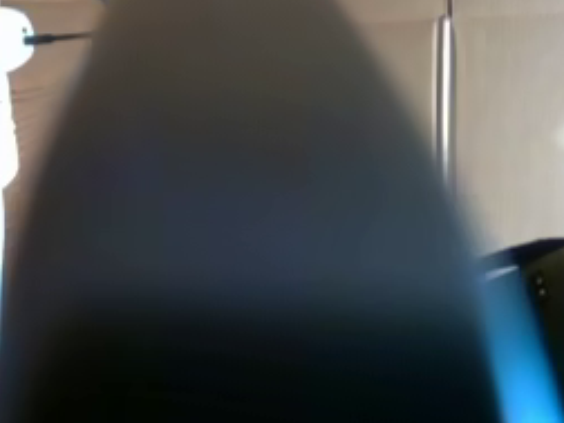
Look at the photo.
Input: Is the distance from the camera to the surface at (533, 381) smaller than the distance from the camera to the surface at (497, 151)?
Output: Yes.
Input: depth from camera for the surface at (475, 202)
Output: Roughly 100.7 centimetres.
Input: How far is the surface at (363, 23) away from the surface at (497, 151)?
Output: Roughly 23.8 centimetres.
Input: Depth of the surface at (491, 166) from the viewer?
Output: Roughly 99.2 centimetres.
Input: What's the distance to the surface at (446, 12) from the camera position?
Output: Roughly 94.1 centimetres.
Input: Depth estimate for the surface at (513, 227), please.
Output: Roughly 101.3 centimetres.
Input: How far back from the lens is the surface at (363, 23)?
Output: Roughly 95.2 centimetres.
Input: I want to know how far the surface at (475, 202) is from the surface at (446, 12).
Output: Roughly 25.0 centimetres.
